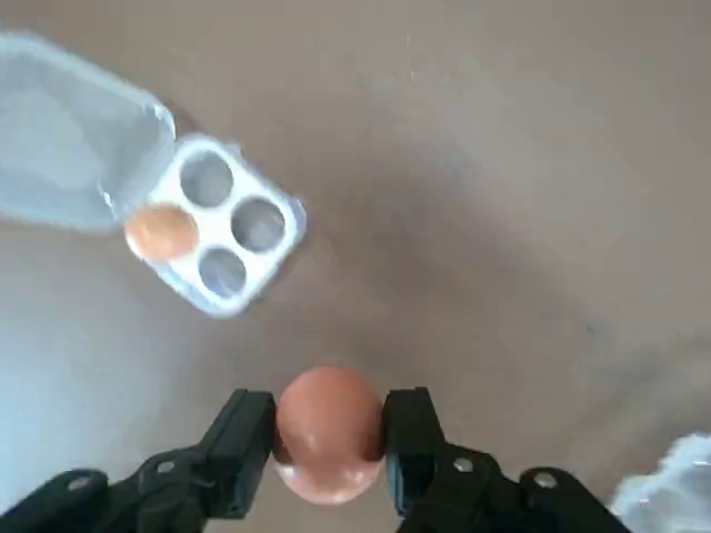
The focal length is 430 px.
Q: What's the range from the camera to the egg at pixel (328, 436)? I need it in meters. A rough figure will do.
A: 0.12 meters
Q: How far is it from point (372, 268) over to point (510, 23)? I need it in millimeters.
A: 182 millimeters
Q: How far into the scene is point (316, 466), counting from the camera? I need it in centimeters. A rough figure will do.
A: 12 centimeters
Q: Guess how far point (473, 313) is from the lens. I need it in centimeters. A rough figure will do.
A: 32 centimeters
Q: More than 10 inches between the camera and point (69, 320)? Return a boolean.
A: true
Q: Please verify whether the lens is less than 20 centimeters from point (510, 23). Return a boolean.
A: false
